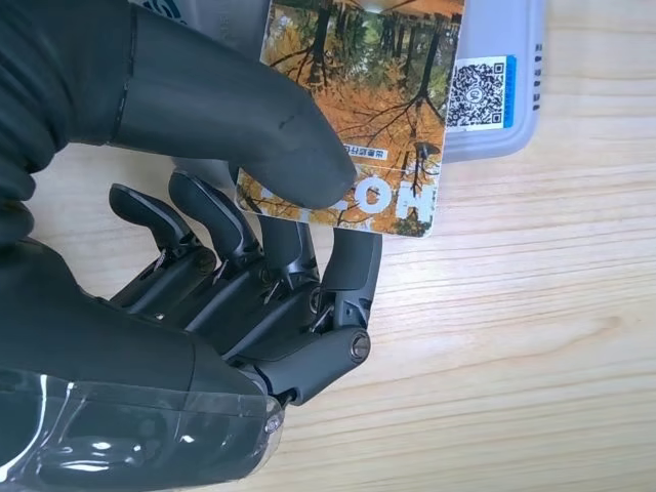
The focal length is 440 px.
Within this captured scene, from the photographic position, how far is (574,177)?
0.629ft

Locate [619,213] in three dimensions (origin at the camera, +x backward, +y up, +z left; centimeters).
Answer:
(-19.7, 1.5, -13.3)

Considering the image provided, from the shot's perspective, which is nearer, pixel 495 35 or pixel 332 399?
pixel 495 35

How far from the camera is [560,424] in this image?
0.229 metres

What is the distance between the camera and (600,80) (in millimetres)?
180

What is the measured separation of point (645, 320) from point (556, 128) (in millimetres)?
109

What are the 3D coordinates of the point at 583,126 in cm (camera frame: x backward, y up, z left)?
(-18.6, 5.1, -10.9)

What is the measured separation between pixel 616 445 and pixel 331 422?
0.516ft

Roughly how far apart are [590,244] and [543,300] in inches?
1.32

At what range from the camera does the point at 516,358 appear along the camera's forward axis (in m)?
0.216

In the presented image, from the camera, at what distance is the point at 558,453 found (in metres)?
0.234

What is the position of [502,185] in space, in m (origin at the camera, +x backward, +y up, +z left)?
(-0.191, 0.027, -0.076)

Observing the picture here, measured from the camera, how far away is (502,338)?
213mm

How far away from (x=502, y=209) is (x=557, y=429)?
12.7 cm

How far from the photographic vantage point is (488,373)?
0.218 meters

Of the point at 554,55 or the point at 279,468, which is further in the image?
the point at 279,468

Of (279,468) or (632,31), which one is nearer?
(632,31)

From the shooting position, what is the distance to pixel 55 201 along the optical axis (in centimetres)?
18.7

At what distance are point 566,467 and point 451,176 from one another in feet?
0.579

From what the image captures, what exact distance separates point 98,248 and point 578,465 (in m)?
0.270

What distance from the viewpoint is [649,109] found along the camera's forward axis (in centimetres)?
18.5
